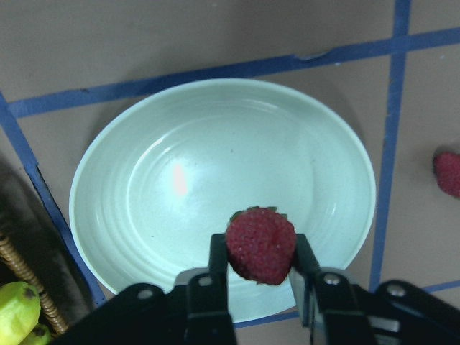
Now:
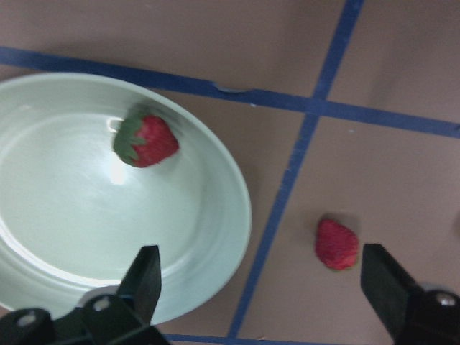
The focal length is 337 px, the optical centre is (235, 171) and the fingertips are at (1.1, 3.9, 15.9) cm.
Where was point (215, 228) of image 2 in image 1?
[335, 194]
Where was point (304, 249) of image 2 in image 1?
[427, 188]
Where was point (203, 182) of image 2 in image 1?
[311, 153]
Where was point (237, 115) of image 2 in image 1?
[324, 78]
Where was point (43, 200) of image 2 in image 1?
[170, 215]
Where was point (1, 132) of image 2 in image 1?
[123, 164]
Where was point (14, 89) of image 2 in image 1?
[123, 122]
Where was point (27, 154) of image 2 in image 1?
[147, 177]
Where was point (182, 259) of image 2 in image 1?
[309, 233]
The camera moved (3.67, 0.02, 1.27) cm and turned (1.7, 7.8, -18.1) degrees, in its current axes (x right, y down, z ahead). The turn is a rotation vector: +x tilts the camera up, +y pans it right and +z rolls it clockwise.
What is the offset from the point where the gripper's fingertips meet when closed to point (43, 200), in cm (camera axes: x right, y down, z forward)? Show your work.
In image 1: (170, 215)
Lens distortion: small
With the camera's turn undone = (170, 215) rotated by (-1.7, -7.8, 18.1) degrees = (109, 196)
Disparity in x = 109 - 43 = 66 px
Pixels from centre = 109 - 235 = -126 px
Depth = (focal length * move right - pixels from centre * move ahead) / disparity = (337 * 3.67 - (-126) * 1.27) / 66 = (1236.79 - (-160.02)) / 66 = 1396.81 / 66 = 21.2 cm
Right of the camera = (x - centre x) * depth / focal length = (43 - 235) * 21.2 / 337 = -12.1 cm
Down from the camera = (y - centre y) * depth / focal length = (200 - 171) * 21.2 / 337 = 1.8 cm
From the fingertips = (right, down, depth) - fingertips = (-12.1, 1.8, 21.2) - (1.1, 3.9, 15.9) = (-13.2, -2.1, 5.3) cm
Would closing now pinch that exact spot? no
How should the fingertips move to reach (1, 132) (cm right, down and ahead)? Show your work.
In image 1: (123, 164)
Lens distortion: small
With the camera's turn undone = (123, 164) rotated by (-1.7, -7.8, 18.1) degrees = (77, 130)
Disparity in x = 77 - 1 = 76 px
Pixels from centre = 77 - 235 = -158 px
Depth = (focal length * move right - pixels from centre * move ahead) / disparity = (337 * 3.67 - (-158) * 1.27) / 76 = (1236.79 - (-200.66)) / 76 = 1437.45 / 76 = 18.9 cm
Right of the camera = (x - centre x) * depth / focal length = (1 - 235) * 18.9 / 337 = -13.1 cm
Down from the camera = (y - centre y) * depth / focal length = (132 - 171) * 18.9 / 337 = -2.2 cm
From the fingertips = (right, down, depth) - fingertips = (-13.1, -2.2, 18.9) - (1.1, 3.9, 15.9) = (-14.2, -6.1, 3.0) cm
Would closing now pinch that exact spot? no
